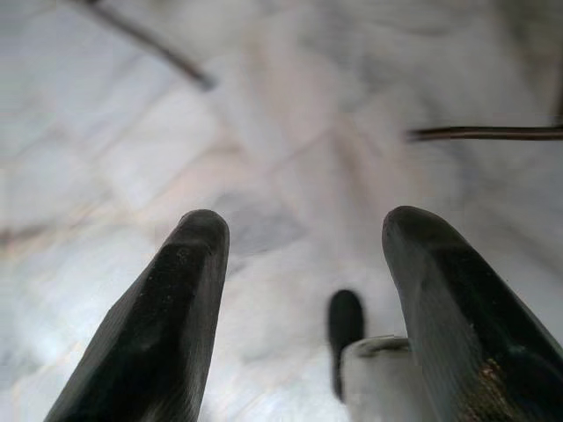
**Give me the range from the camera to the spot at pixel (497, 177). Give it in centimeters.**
78

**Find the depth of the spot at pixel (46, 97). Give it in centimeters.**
81

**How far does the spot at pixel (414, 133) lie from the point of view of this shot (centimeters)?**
77

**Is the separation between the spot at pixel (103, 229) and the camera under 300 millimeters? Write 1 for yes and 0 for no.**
0

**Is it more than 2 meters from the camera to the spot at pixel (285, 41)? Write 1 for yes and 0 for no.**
0

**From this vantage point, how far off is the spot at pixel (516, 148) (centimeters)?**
79

